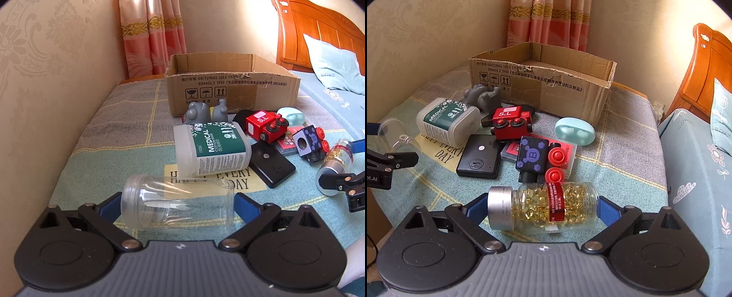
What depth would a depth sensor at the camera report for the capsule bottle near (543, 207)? 4.7 inches
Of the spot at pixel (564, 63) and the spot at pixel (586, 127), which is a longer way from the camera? the spot at pixel (564, 63)
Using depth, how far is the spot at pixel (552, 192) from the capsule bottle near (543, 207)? 0.5 inches
